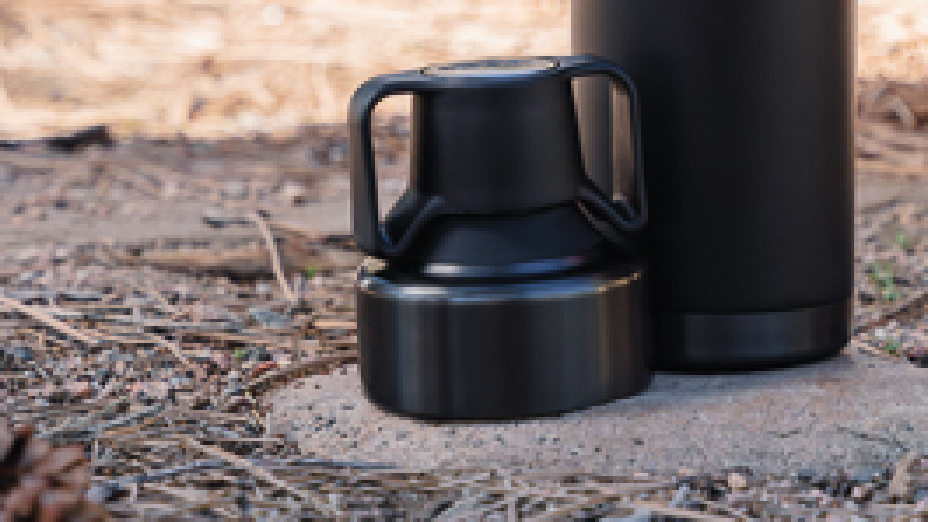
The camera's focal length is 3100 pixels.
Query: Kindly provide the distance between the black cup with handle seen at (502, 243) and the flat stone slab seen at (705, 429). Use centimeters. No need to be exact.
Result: ~8 centimetres
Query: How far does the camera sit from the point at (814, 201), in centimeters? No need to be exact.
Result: About 97 centimetres from the camera.
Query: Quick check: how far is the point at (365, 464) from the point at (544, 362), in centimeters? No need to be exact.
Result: The distance is about 6 centimetres.
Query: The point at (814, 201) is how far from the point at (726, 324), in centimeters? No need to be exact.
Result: About 5 centimetres, straight-line.
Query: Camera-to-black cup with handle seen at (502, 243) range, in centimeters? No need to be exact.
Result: I'd estimate 93 centimetres.
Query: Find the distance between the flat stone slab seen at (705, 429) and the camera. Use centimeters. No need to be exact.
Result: I'd estimate 93 centimetres.
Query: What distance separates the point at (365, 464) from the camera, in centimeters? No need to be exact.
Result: 92 centimetres.
